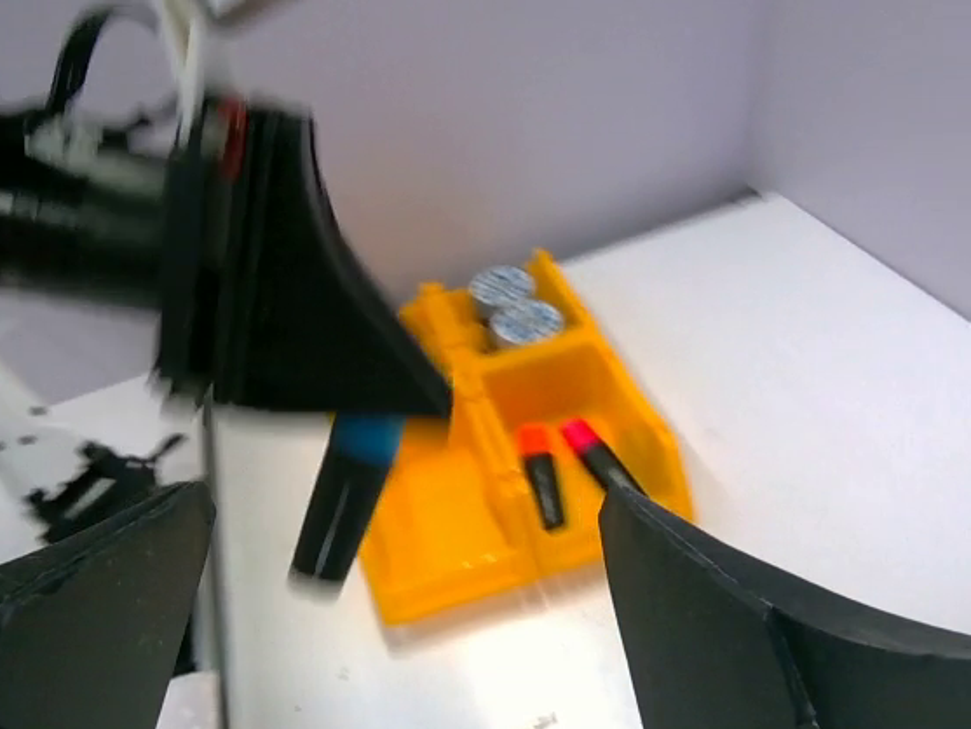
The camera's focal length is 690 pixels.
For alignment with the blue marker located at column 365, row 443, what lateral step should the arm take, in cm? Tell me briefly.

1.8 cm left, roughly.

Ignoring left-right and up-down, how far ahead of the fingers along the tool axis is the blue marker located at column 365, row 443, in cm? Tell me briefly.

The blue marker located at column 365, row 443: 7.4 cm.

